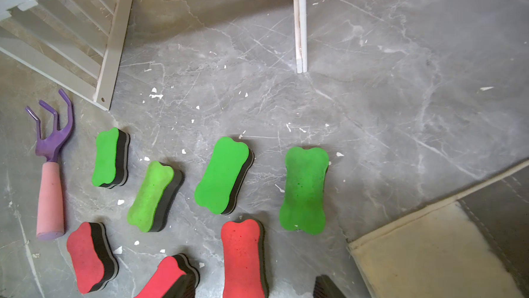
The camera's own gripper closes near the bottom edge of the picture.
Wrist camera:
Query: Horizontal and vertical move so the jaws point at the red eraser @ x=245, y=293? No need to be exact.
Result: left 0.01 m / down 0.07 m
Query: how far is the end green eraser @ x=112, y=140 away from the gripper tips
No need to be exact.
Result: about 0.26 m
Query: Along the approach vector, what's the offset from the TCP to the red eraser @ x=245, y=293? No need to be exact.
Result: about 0.05 m
